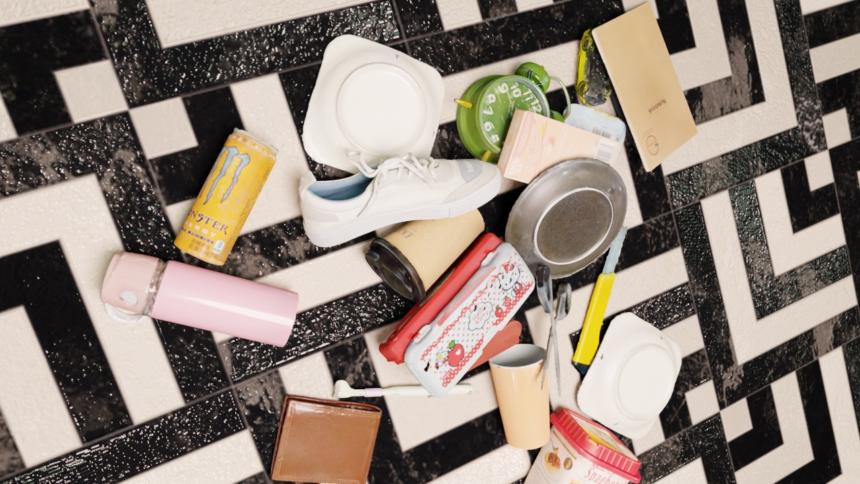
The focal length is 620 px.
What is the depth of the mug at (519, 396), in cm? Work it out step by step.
Edge pixels: (517, 344), (525, 450)
Physical size parallel to the image plane ~ 14.2 cm
Size in pixels = sqrt((525 - 517)**2 + (450 - 344)**2) = 106 px
Depth = focal length * physical size / size in pixels = 620 * 14.2 / 106 = 83.1 cm
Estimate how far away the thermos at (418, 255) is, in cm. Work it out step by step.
Edge pixels: (475, 209), (399, 294)
Physical size parallel to the image plane ~ 14.0 cm
Size in pixels = sqrt((475 - 399)**2 + (294 - 209)**2) = 114 px
Depth = focal length * physical size / size in pixels = 620 * 14.0 / 114 = 76.1 cm
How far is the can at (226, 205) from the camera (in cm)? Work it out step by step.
Edge pixels: (258, 138), (197, 258)
Physical size parallel to the image plane ~ 15.0 cm
Size in pixels = sqrt((258 - 197)**2 + (258 - 138)**2) = 135 px
Depth = focal length * physical size / size in pixels = 620 * 15.0 / 135 = 68.9 cm
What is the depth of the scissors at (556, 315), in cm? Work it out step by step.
Edge pixels: (538, 265), (559, 396)
Physical size parallel to the image plane ~ 17.3 cm
Size in pixels = sqrt((559 - 538)**2 + (396 - 265)**2) = 133 px
Depth = focal length * physical size / size in pixels = 620 * 17.3 / 133 = 80.6 cm
